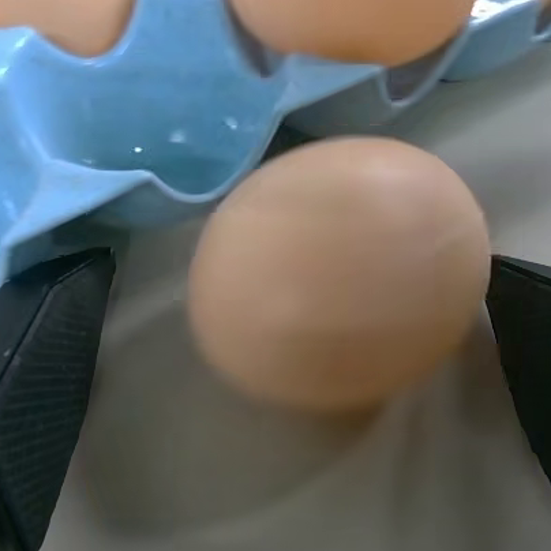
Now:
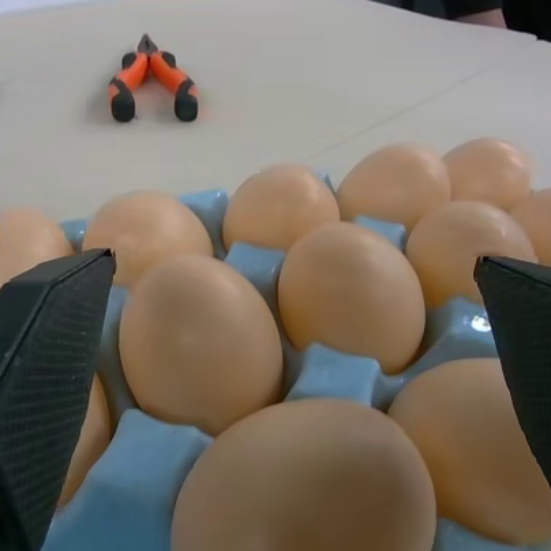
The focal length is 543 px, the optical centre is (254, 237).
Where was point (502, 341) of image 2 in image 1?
on the gripper
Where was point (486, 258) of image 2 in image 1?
on the gripper
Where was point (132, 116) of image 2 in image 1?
out of view
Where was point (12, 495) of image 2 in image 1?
on the gripper
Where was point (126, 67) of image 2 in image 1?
out of view
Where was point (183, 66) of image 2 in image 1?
out of view
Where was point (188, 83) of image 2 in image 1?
out of view
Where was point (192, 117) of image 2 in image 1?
out of view
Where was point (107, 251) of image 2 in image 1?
on the gripper
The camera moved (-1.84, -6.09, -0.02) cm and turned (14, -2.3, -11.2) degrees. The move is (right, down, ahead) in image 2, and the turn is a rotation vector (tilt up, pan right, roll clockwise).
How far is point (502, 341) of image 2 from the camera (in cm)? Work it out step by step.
Same point in image 1: it moves with the camera, so can't triangulate
Depth ≈ 9.3 cm
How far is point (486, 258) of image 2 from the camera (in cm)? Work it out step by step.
Same point in image 1: it moves with the camera, so can't triangulate
Depth ≈ 10.2 cm
